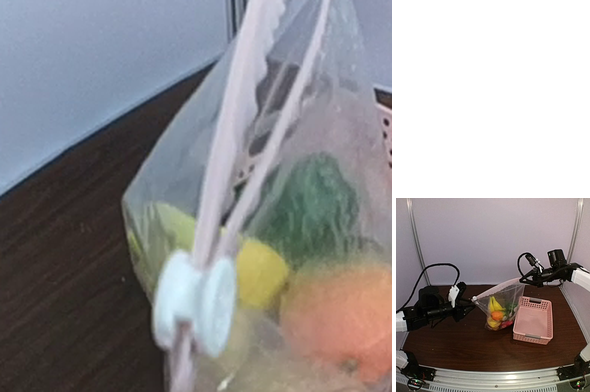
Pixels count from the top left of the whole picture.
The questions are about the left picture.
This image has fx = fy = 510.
I'd like the distance from the camera to pixel (12, 116). [inches] Digits only.
Answer: 24.3
If I'm looking through this camera, how far away is pixel (65, 138)? [inches] Digits only.
Answer: 27.1
Let me know the depth of pixel (41, 260). [inches] Digits only.
Answer: 19.7
Give the depth of pixel (77, 371) relative to the camera. [inches] Digits only.
Answer: 15.3
Not the pixel distance, the real one: how far is pixel (77, 371) from pixel (362, 0)? [inches] Digits only.
Answer: 25.5
Less than 40in between the lens and pixel (63, 232)? (yes/no)
Answer: Yes
